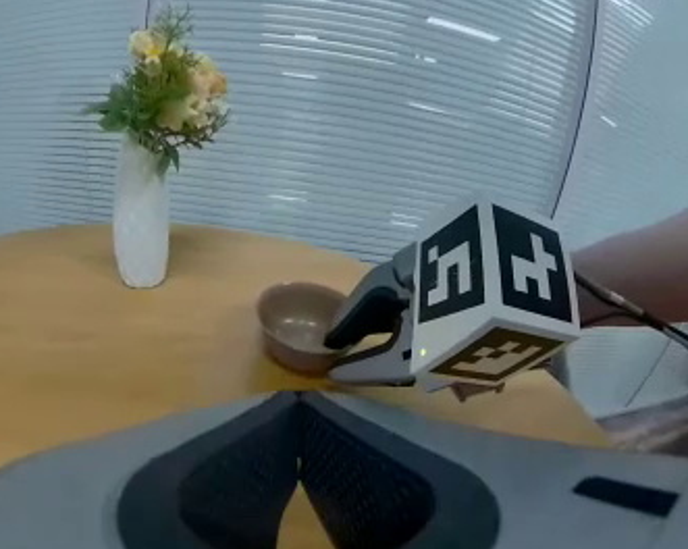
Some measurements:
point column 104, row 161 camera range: 60 cm
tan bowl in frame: Yes
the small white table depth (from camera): Not in frame
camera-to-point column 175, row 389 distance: 25 cm
